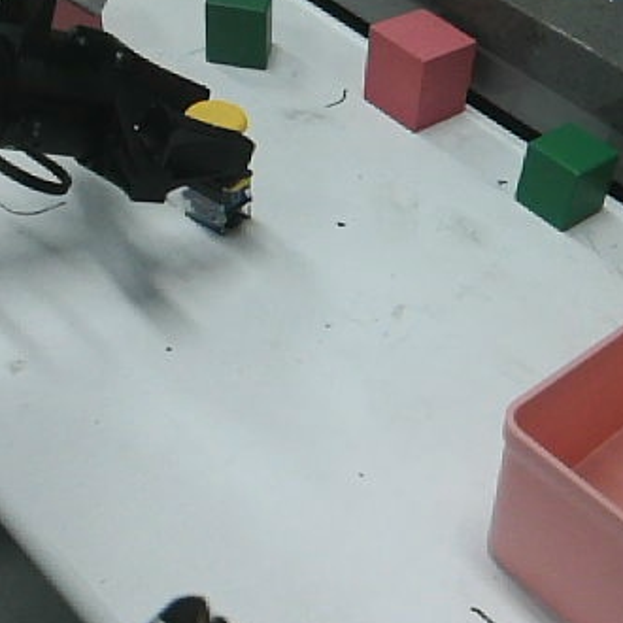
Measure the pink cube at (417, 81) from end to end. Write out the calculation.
True span: about 9.3 cm
Edges: (412, 129), (426, 11)
Apparent span = sqrt((426 - 412)^2 + (129 - 11)^2) = 119 px
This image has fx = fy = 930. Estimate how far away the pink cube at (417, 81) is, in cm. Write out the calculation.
Depth = focal length * true span / apparent span = 930 * 9.3 / 119 = 72.7 cm
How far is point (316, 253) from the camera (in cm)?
61.7
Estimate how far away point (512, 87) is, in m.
0.73
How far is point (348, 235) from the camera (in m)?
0.63
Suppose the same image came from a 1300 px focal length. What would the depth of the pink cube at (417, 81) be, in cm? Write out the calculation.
Depth = focal length * true span / apparent span = 1300 * 9.3 / 119 = 101.6 cm
